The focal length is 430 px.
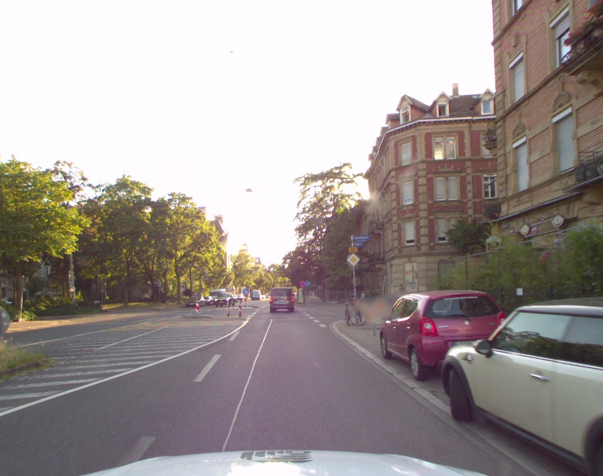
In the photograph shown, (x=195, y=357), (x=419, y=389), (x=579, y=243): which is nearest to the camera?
(x=419, y=389)

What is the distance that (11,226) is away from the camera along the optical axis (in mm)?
27186

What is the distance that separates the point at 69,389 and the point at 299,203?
180 feet

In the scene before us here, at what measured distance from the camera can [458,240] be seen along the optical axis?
3413 centimetres

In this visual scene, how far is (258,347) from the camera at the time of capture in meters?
11.2

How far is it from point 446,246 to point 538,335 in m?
34.6

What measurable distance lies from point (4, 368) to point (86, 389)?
2.42 metres

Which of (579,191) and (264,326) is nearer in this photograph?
(579,191)

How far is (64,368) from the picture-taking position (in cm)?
807

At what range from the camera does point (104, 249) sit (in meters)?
41.3

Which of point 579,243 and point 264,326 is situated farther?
point 264,326

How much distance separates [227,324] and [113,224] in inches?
1370

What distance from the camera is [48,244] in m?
32.9

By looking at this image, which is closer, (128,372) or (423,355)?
(423,355)

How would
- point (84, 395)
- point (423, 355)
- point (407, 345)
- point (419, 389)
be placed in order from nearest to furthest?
point (84, 395)
point (419, 389)
point (423, 355)
point (407, 345)

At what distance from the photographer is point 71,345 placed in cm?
1166

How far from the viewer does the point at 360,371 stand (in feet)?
25.7

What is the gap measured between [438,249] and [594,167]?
78.8ft

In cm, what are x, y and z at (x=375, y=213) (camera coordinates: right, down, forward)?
(849, -265, 5224)

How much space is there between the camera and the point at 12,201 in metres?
28.4

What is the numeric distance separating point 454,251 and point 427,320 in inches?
1269

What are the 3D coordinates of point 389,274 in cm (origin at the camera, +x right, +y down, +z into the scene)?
(849, 361, 4256)

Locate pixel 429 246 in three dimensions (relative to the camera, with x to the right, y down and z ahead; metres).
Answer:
(10.74, 0.85, 37.75)
